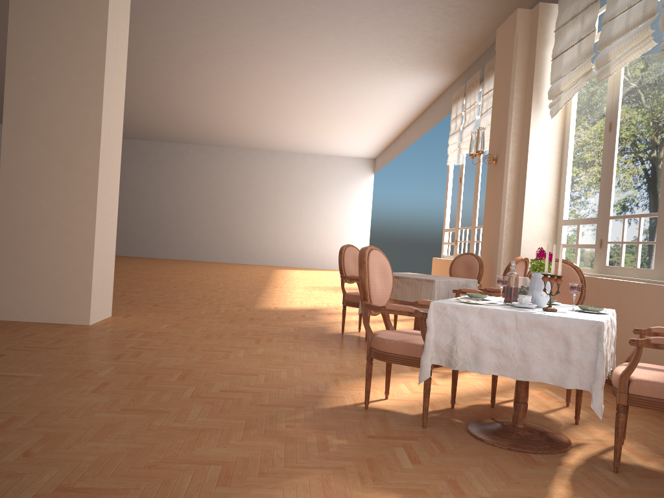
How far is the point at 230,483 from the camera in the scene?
2167 mm

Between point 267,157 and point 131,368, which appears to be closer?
point 131,368

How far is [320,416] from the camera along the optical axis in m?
3.07

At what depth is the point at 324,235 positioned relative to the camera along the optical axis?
2020cm

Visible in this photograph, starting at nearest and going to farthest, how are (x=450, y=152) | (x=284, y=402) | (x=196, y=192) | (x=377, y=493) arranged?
(x=377, y=493)
(x=284, y=402)
(x=450, y=152)
(x=196, y=192)

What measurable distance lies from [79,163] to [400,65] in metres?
6.06

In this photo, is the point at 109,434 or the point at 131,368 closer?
the point at 109,434

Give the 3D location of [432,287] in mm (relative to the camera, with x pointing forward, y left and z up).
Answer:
(4952, -868, -272)

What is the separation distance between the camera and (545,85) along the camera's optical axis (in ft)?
18.8

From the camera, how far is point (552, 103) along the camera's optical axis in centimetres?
558

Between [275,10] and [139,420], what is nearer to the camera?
[139,420]

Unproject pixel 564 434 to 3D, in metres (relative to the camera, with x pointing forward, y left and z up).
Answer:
(3.01, -1.22, -0.93)

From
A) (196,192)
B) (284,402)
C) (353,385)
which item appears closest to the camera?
(284,402)

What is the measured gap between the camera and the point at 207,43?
9272mm

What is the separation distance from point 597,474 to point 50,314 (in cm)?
478

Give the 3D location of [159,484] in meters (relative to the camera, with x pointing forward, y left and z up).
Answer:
(2.11, 0.64, -0.84)

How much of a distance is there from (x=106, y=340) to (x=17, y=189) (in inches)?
70.8

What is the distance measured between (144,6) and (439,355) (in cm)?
715

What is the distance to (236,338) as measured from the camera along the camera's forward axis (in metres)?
5.24

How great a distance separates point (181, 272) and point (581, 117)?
10.1 metres

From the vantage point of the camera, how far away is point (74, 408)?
2.93m

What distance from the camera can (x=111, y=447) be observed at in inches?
96.2

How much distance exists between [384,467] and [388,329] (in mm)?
1172
